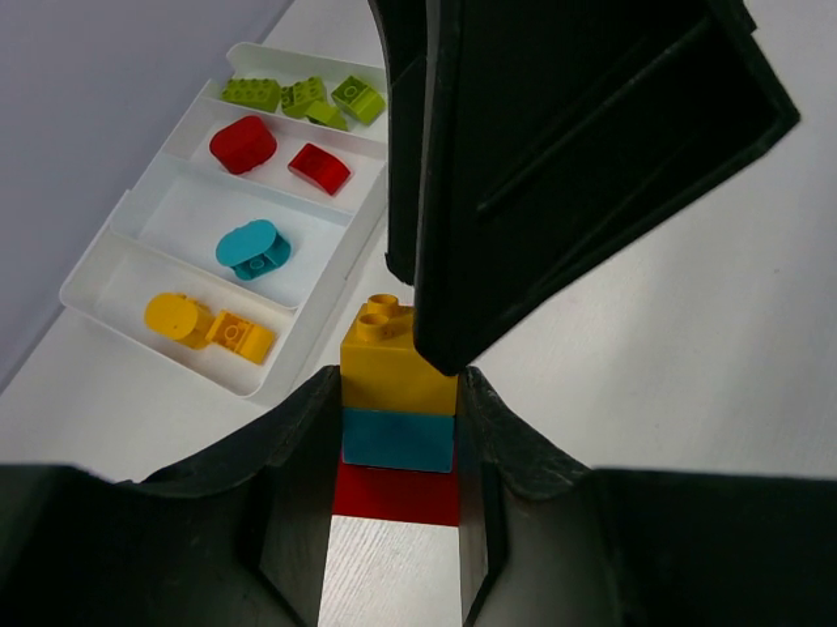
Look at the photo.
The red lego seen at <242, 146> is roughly 6 cm across.
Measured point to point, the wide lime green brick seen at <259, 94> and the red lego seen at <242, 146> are 8 cm apart.
